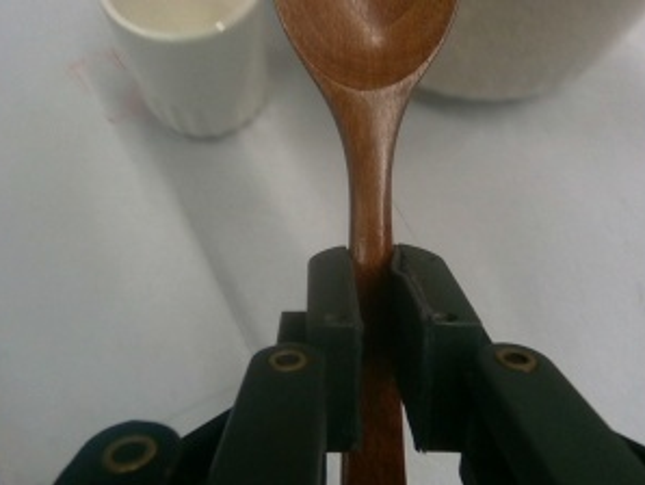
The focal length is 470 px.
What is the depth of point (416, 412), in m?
0.077
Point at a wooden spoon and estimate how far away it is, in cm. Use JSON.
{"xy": [366, 42], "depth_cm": 9.3}
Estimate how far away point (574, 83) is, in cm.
26.4
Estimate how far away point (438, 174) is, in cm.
23.9
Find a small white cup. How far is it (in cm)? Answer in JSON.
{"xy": [189, 42], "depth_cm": 17.5}
